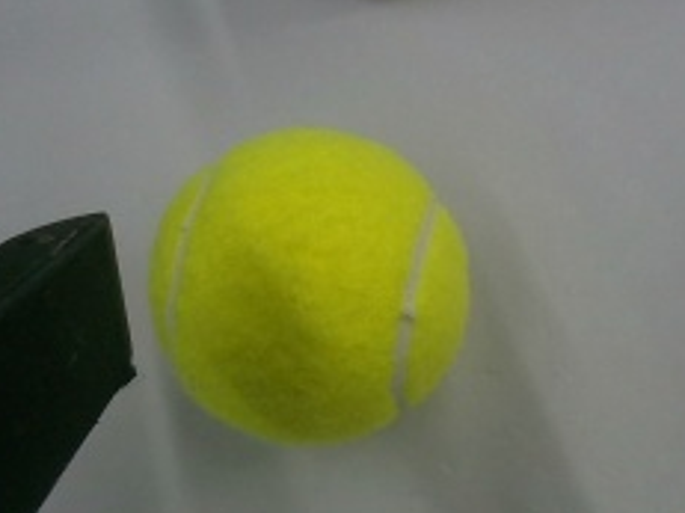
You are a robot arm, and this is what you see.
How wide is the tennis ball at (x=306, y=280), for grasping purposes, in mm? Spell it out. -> Sixty-one millimetres.
